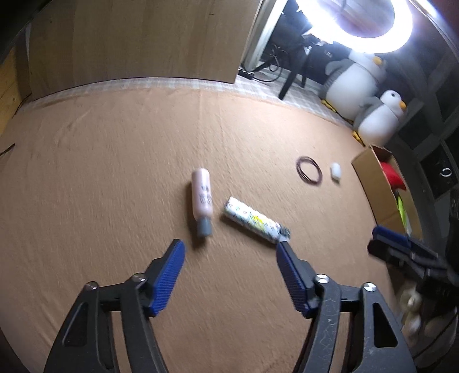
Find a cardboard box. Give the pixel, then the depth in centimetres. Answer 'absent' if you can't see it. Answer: (370, 184), 28 centimeters
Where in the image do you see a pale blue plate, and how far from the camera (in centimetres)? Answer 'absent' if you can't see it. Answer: absent
